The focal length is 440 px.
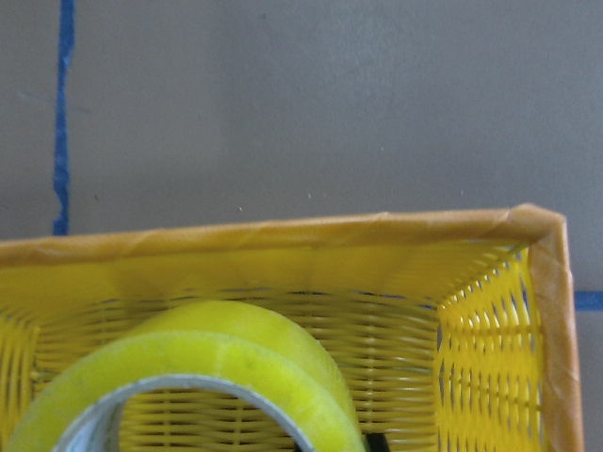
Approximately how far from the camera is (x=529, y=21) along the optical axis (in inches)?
9.15

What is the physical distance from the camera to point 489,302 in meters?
0.19

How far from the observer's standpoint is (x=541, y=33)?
9.12 inches

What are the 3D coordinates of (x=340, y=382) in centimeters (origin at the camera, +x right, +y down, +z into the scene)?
(1.2, 4.9, 13.5)

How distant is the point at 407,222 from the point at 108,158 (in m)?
0.18

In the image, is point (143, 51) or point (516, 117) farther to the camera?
point (143, 51)

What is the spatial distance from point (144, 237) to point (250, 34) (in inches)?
5.49

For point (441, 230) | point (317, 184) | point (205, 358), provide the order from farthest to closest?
point (317, 184) > point (441, 230) > point (205, 358)

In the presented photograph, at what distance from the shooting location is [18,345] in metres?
0.23

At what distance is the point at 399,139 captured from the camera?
0.771 feet

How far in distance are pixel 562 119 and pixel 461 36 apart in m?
0.07

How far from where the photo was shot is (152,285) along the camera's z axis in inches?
8.33

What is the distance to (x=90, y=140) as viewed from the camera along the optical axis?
251 mm

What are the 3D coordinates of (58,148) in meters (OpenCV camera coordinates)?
(-0.141, -0.044, 0.252)

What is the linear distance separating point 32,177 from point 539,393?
278 millimetres

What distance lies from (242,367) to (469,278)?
11.9 cm

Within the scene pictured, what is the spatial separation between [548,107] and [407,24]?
8.7cm

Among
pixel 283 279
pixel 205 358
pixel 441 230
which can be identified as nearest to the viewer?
pixel 205 358

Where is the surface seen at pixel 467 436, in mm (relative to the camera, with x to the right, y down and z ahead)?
(76, 97, 199)

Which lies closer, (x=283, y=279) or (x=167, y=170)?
(x=283, y=279)

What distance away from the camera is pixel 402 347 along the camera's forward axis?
8.59 inches

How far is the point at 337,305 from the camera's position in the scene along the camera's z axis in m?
0.22
